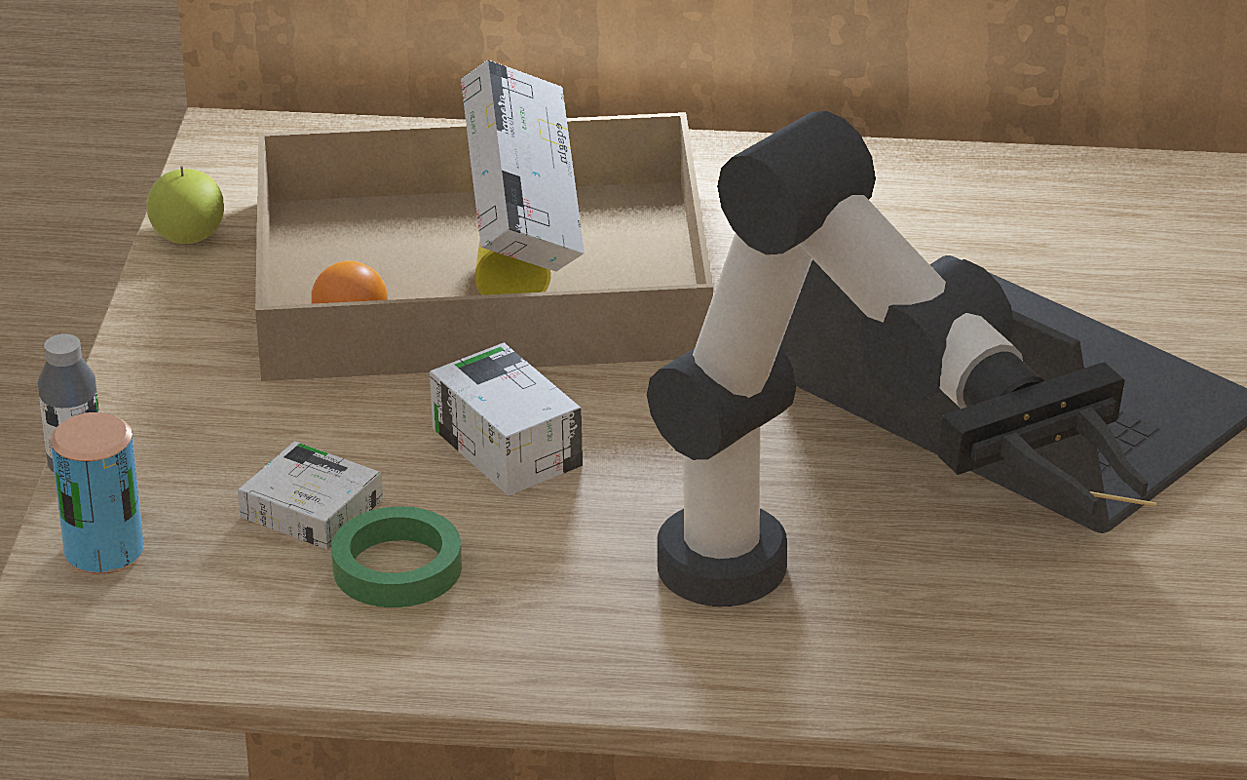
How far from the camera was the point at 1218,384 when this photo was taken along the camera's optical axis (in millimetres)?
3410

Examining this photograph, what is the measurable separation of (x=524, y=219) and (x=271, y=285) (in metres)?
0.271

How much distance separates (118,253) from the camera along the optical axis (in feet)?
17.472

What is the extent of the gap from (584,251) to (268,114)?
1.598 ft

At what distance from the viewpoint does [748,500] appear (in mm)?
3155

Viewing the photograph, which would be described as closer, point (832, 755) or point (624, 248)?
point (832, 755)

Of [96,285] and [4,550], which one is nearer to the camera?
[4,550]

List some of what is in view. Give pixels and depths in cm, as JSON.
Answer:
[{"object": "can", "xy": [97, 492], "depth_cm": 318.1}]

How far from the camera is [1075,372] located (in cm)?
293.0

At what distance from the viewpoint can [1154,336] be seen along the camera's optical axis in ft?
11.462

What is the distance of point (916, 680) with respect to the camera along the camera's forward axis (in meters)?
3.101

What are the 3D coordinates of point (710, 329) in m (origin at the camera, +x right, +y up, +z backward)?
(0.068, 0.047, -3.051)

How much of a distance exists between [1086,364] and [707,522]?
0.457m

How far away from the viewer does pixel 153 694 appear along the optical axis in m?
3.102

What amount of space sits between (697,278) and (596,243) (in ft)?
0.396

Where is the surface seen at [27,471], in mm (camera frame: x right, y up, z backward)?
(-745, -102, -4912)

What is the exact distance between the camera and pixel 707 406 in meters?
3.070

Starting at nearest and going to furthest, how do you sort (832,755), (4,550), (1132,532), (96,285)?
1. (832,755)
2. (1132,532)
3. (4,550)
4. (96,285)
